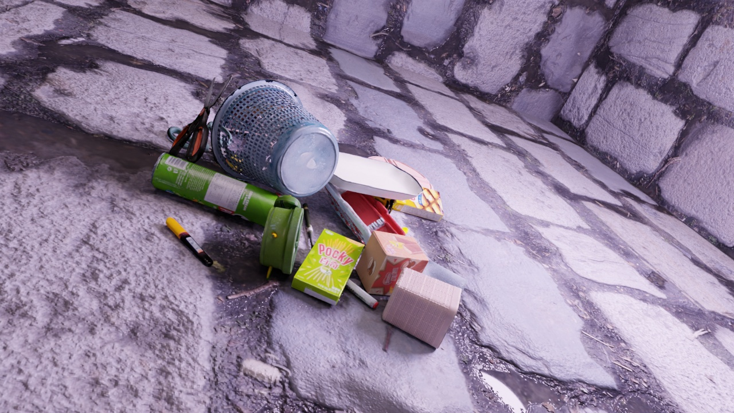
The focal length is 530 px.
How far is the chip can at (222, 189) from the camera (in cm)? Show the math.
Edges: (153, 167), (269, 210)
True size across the view ≈ 23.4 cm
Apparent size = √((269 - 153)² + (210 - 167)²) = 124 px
Distance = focal length × true size / apparent size = 530 × 23.4 / 124 = 100.0 cm
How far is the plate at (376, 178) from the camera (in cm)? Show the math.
Edges: (334, 169), (422, 189)
True size across the view ≈ 20.5 cm
Apparent size = √((422 - 334)² + (189 - 169)²) = 90 px
Distance = focal length × true size / apparent size = 530 × 20.5 / 90 = 120.7 cm
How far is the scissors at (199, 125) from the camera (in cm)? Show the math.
Edges: (230, 74), (187, 161)
True size across the view ≈ 19.6 cm
Apparent size = √((230 - 187)² + (161 - 74)²) = 97 px
Distance = focal length × true size / apparent size = 530 × 19.6 / 97 = 107.1 cm
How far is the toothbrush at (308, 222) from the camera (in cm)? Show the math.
Edges: (303, 203), (312, 246)
True size across the view ≈ 8.9 cm
Apparent size = √((312 - 303)² + (246 - 203)²) = 44 px
Distance = focal length × true size / apparent size = 530 × 8.9 / 44 = 107.2 cm
